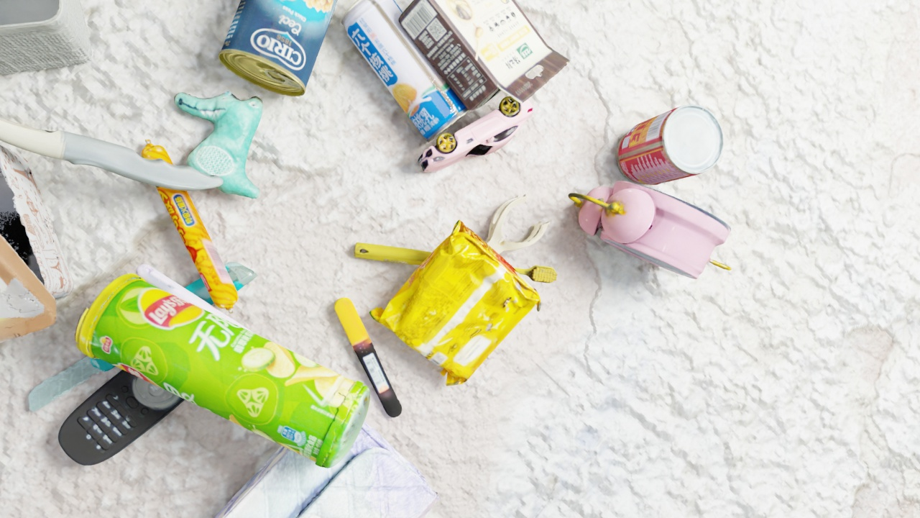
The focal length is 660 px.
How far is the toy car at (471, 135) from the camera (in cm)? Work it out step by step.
Edges: (421, 169), (531, 105)
True span across the line of sight ≈ 12.0 cm
Apparent span = √((531 − 421)² + (169 − 105)²) = 127 px
Depth = focal length × true span ÷ apparent span = 660 × 12.0 ÷ 127 = 62.4 cm
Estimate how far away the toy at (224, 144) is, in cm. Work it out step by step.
Edges: (227, 91), (227, 193)
True span across the line of sight ≈ 8.9 cm
Apparent span = 193 − 91 = 102 px
Depth = focal length × true span ÷ apparent span = 660 × 8.9 ÷ 102 = 57.6 cm
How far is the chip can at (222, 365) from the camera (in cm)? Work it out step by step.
Edges: (94, 300), (362, 427)
True span across the line of sight ≈ 23.2 cm
Apparent span = √((362 − 94)² + (427 − 300)²) = 297 px
Depth = focal length × true span ÷ apparent span = 660 × 23.2 ÷ 297 = 51.6 cm
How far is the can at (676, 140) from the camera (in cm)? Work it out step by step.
Edges: (617, 163), (721, 130)
True span across the line of sight ≈ 10.8 cm
Apparent span = √((721 − 617)² + (163 − 130)²) = 109 px
Depth = focal length × true span ÷ apparent span = 660 × 10.8 ÷ 109 = 65.4 cm
